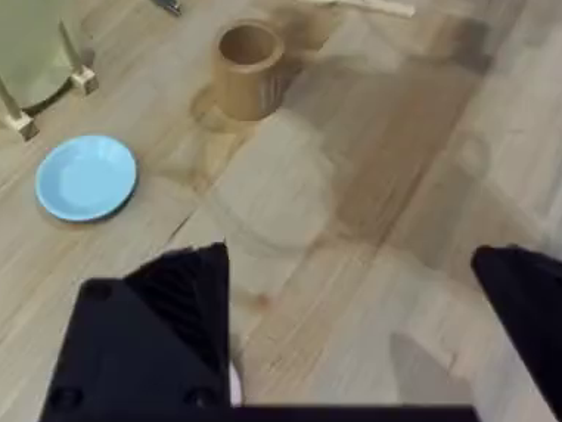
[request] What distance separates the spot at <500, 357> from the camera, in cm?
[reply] About 36.6cm.
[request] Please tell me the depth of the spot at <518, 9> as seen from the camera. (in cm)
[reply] About 53.4cm.
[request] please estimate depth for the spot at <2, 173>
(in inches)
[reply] About 16.6in.
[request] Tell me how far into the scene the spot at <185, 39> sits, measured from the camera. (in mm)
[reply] About 503mm.
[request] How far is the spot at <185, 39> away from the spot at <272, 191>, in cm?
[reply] About 18.7cm.
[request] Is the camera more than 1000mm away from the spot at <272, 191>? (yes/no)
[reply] No.
